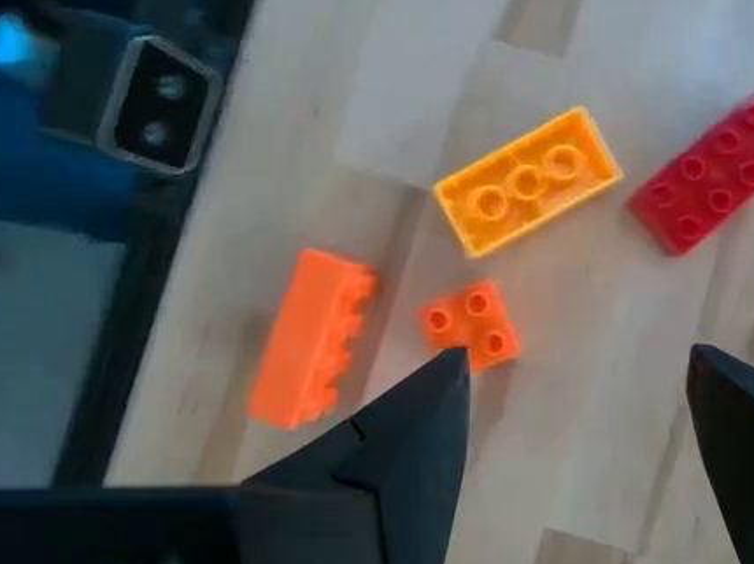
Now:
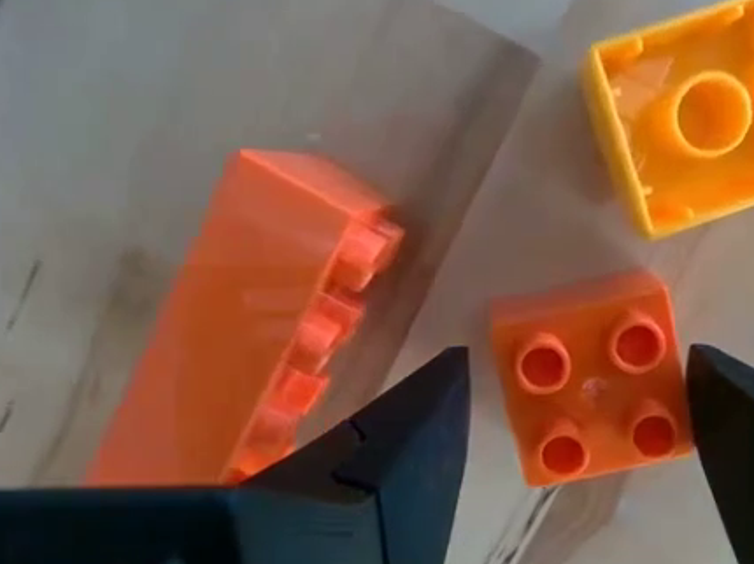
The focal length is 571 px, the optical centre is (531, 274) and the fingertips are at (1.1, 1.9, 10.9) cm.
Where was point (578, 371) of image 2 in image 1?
[454, 320]
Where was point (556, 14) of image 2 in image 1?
[431, 172]
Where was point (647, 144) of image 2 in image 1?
[465, 219]
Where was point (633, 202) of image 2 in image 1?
[461, 243]
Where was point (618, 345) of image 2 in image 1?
[468, 305]
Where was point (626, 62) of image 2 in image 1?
[455, 188]
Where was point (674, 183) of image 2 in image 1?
[484, 232]
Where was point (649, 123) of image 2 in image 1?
[464, 210]
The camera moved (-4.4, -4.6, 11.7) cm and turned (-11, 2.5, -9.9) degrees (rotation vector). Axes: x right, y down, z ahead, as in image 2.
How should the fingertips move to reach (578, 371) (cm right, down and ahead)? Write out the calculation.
In image 1: (454, 320)
Lens distortion: small
With the camera's turn undone = (454, 320) rotated by (11, -2.5, 9.9) degrees = (431, 194)
Shift in y = 194 − 371 = -177 px
Pixels from centre = 194 − 274 = -80 px
Depth = (focal length × move down − pixels from centre × move ahead) ÷ shift = (571 × (-4.6) − (-80) × 11.7) ÷ (-177) = (-2626.6 − (-936)) ÷ (-177) = -1690.6 ÷ (-177) = 9.6 cm
Right of the camera = (x − centre x) × depth ÷ focal length = (578 − 531) × 9.6 ÷ 571 = 0.8 cm
Down from the camera = (y − centre y) × depth ÷ focal length = (371 − 274) × 9.6 ÷ 571 = 1.6 cm
From the fingertips = (right, down, depth) − fingertips = (0.8, 1.6, 9.6) − (1.1, 1.9, 10.9) = (-0.3, -0.3, -1.3) cm
Between the fingers? yes
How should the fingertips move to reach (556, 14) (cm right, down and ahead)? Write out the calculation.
In image 1: (431, 172)
Lens distortion: small
With the camera's turn undone = (431, 172) rotated by (11, -2.5, 9.9) degrees = (429, 33)
Shift in x = 429 − 556 = -127 px
Pixels from centre = 429 − 531 = -102 px
Depth = (focal length × move right − pixels from centre × move ahead) ÷ shift = (571 × (-4.4) − (-102) × 11.7) ÷ (-127) = (-2512.4 − (-1193.4)) ÷ (-127) = -1319 ÷ (-127) = 10.4 cm
Right of the camera = (x − centre x) × depth ÷ focal length = (556 − 531) × 10.4 ÷ 571 = 0.5 cm
Down from the camera = (y − centre y) × depth ÷ focal length = (14 − 274) × 10.4 ÷ 571 = -4.7 cm
From the fingertips = (right, down, depth) − fingertips = (0.5, -4.7, 10.4) − (1.1, 1.9, 10.9) = (-0.6, -6.6, -0.5) cm
Between the fingers? no
